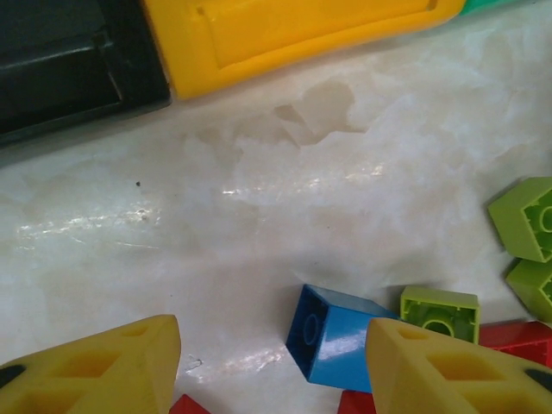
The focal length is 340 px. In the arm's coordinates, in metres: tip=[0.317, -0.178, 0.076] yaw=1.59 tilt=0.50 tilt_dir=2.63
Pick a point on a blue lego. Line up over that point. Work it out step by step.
Blue lego: pixel (326, 338)
Going straight down, the gripper lands at: (236, 281)
Offset right in the image ~ 0.031 m
Offset up in the image ~ -0.017 m
Image right, in the arm's axes = (cos(yaw), sin(yaw)) = (cos(1.59), sin(1.59)) = (-0.019, 1.000)
Image up, in the arm's axes = (-sin(yaw), cos(yaw)) = (-1.000, -0.019)
Move = offset right * image right + offset up * image up = 0.031 * (-0.019, 1.000) + (-0.017) * (-1.000, -0.019) = (0.016, 0.031) m
Target = tip + move = (0.317, -0.178) + (0.016, 0.031) = (0.333, -0.147) m
Length of the move = sqrt(0.016**2 + 0.031**2) = 0.035 m
Lined up already (within 0.02 m)? 0.035 >= 0.02, so no
